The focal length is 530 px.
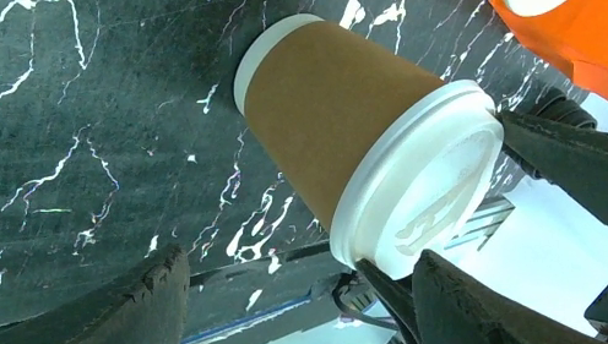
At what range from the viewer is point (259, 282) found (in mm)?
416

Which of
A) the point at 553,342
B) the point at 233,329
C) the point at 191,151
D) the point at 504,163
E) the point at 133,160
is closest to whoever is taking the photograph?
the point at 553,342

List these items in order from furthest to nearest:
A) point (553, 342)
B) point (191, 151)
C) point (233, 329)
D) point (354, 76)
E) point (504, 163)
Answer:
point (504, 163) > point (233, 329) > point (191, 151) > point (354, 76) > point (553, 342)

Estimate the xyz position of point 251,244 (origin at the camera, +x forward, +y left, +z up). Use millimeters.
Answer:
(362, 35, -49)

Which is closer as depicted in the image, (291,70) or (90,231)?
(291,70)

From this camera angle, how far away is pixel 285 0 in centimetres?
23.5

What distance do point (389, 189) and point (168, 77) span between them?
0.104 m

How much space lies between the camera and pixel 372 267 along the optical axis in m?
0.199

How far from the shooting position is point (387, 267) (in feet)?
0.682

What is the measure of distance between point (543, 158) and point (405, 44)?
0.451ft

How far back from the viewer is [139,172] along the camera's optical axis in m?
0.246

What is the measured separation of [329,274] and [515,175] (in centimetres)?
34.4

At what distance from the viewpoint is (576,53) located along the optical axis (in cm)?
32.5

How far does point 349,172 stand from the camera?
19.2cm

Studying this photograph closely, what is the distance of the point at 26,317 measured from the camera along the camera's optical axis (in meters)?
0.262

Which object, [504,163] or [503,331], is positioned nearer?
[503,331]

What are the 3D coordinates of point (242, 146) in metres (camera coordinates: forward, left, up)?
(0.284, 0.033, 0.014)

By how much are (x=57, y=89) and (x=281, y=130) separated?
8.7 cm

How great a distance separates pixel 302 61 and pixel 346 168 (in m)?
0.055

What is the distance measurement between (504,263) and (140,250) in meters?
0.681

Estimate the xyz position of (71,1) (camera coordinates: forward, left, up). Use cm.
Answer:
(17.5, 7.6, 5.6)

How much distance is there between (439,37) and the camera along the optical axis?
0.342 meters

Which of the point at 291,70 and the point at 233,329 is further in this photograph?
the point at 233,329
